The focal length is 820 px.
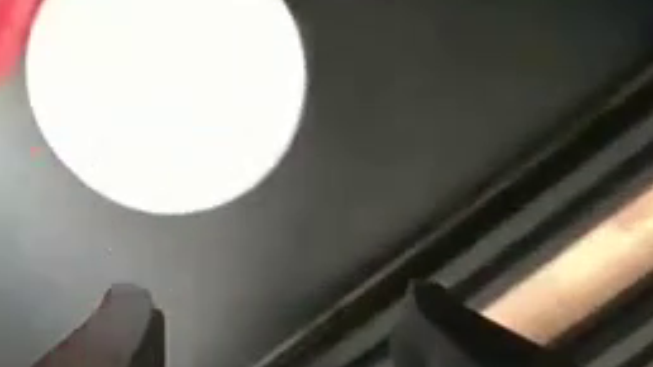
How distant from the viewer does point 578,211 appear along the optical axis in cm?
25.2

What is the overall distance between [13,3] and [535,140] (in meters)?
0.170

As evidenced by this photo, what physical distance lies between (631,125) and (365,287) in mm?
91

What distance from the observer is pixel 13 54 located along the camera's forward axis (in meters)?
0.147

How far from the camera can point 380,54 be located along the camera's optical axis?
24.6cm

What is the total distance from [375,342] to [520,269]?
47 millimetres

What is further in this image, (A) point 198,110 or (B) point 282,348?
(B) point 282,348

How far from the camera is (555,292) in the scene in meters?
0.265

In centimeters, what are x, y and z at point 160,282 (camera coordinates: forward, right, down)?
(24.7, -5.1, 3.0)

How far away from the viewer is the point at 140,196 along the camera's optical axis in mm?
133

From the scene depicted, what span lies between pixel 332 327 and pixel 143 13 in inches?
5.90

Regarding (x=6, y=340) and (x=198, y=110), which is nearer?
(x=198, y=110)

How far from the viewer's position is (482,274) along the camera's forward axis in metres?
0.252

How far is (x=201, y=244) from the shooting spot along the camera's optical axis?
0.248 m

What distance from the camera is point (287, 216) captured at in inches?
9.91

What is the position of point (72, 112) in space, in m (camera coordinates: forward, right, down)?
(0.129, -0.042, -0.012)

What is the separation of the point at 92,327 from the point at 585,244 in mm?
205

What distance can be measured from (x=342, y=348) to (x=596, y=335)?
0.257 ft

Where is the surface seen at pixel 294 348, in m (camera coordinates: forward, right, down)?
(0.259, -0.011, 0.052)

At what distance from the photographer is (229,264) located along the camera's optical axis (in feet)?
0.824
